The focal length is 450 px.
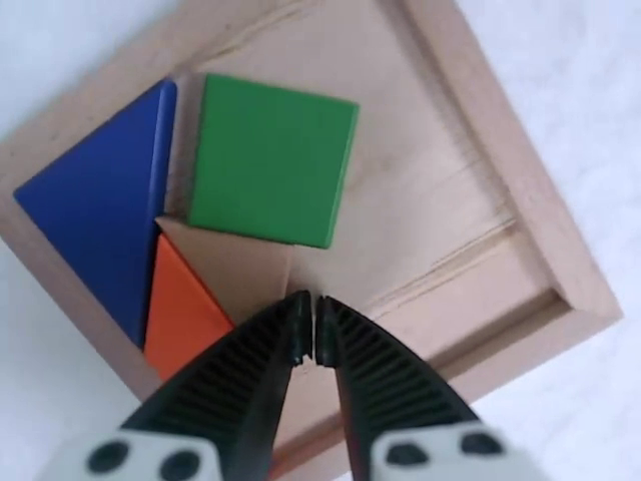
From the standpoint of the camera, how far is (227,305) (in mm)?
115

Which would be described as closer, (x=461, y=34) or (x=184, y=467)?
(x=184, y=467)

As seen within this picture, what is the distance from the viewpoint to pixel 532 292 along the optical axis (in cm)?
12.3

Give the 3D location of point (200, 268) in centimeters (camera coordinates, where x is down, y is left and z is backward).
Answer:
(0.7, 3.3, -11.2)

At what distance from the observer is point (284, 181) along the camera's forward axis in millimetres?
108

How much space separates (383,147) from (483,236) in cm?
3.5

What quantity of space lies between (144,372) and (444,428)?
0.270 ft

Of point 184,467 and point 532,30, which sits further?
point 532,30

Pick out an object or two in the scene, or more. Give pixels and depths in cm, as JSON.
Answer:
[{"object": "dark blue triangle", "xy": [100, 200], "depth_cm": 10.9}, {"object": "green square", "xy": [271, 160], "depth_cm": 10.6}, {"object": "tray", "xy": [520, 190], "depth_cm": 11.4}]

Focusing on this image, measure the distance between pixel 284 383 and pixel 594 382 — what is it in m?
0.090

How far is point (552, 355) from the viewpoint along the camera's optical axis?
12.7 centimetres

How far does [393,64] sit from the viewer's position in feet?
0.349

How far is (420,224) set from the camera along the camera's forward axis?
4.61 inches

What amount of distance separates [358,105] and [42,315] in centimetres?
9.8

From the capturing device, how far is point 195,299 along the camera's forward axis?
114 millimetres

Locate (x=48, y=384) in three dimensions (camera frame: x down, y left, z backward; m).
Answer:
(0.040, 0.078, -0.125)

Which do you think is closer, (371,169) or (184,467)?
(184,467)

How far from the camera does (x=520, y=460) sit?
7.2cm
